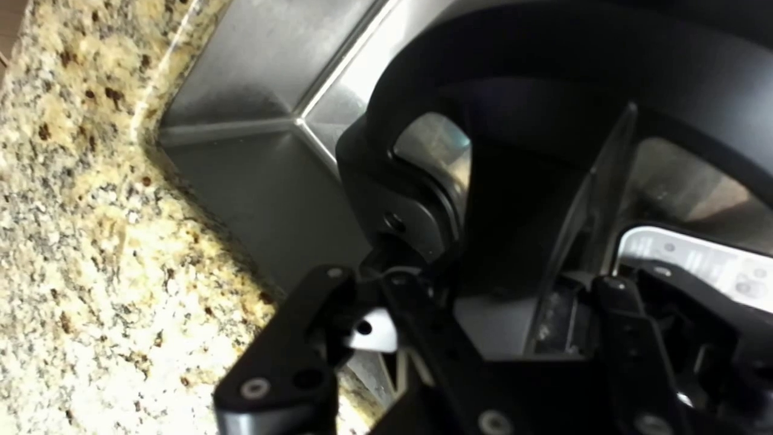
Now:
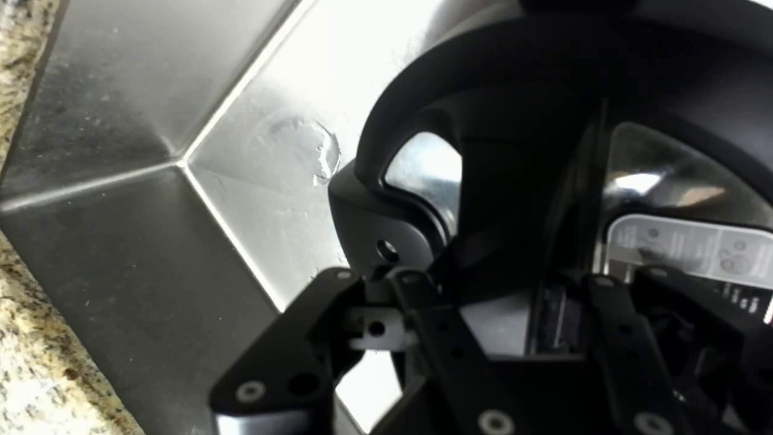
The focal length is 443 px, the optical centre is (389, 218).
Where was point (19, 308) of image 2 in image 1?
[203, 229]
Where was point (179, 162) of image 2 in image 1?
[298, 118]
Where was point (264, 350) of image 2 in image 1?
on the gripper
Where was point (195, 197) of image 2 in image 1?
[315, 154]
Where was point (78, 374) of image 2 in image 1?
[273, 299]
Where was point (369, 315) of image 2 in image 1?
moved
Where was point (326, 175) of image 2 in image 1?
hidden
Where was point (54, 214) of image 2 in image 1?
[207, 149]
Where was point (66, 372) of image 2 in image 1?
[261, 296]
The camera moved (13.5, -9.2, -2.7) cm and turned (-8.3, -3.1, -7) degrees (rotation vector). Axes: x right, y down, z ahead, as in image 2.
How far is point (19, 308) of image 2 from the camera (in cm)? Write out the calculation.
Same point in image 1: (203, 229)
Lens distortion: small
With the camera's turn undone = (203, 229) rotated by (8.3, 3.1, 7) degrees = (233, 144)
Parallax in x = 233 - 19 = 214 px
Pixels from centre = 233 - 389 = -156 px
Depth = (focal length × move right - pixels from centre × move ahead) / parallax = (443 × 13.5 - (-156) × (-2.7)) / 214 = (5980.5 - 421.2) / 214 = 5559.3 / 214 = 26.0 cm
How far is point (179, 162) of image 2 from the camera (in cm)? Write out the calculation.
Same point in image 1: (298, 118)
Lens distortion: small
With the camera's turn undone = (298, 118) rotated by (8.3, 3.1, 7) degrees = (336, 40)
Parallax in x = 336 - 179 = 157 px
Pixels from centre = 336 - 389 = -53 px
Depth = (focal length × move right - pixels from centre × move ahead) / parallax = (443 × 13.5 - (-53) × (-2.7)) / 157 = (5980.5 - 143.1) / 157 = 5837.4 / 157 = 37.2 cm
